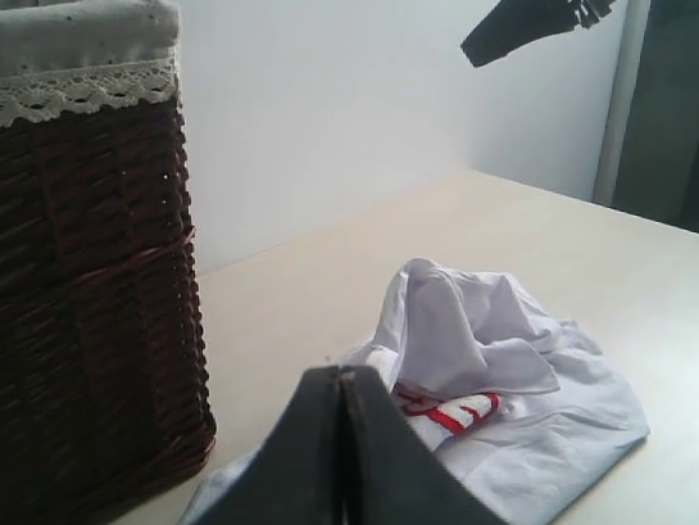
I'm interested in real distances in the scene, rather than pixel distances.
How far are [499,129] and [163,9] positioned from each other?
0.913m

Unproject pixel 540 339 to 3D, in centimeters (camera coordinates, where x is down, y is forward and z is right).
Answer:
(7.4, 62.1, 18.5)

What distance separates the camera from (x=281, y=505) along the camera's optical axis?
0.240ft

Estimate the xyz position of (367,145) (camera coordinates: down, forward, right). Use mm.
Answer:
(-177, 952, 27)

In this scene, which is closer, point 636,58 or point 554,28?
point 554,28

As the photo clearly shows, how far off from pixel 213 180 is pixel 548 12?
528mm

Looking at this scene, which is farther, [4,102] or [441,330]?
[441,330]

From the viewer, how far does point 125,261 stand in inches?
15.92

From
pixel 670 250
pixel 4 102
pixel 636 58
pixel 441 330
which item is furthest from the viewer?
pixel 636 58

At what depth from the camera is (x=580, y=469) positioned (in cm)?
50.5

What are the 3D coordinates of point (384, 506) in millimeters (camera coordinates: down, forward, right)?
(28, 73, 4)

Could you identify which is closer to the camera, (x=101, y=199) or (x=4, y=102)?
(x=4, y=102)

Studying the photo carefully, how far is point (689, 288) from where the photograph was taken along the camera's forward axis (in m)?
0.778

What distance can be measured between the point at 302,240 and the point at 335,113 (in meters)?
0.186

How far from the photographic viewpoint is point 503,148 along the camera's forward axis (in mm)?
1208

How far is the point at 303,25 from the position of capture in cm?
78.5

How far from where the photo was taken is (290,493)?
0.076 m

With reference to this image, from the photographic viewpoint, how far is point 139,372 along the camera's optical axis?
44.9 cm

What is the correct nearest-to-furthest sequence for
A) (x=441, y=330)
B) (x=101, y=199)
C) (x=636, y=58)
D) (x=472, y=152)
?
(x=101, y=199), (x=441, y=330), (x=472, y=152), (x=636, y=58)

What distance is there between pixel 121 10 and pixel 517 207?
77.2 centimetres

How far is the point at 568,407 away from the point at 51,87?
18.43 inches

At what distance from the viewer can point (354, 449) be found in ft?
0.292

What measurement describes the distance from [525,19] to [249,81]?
0.485m
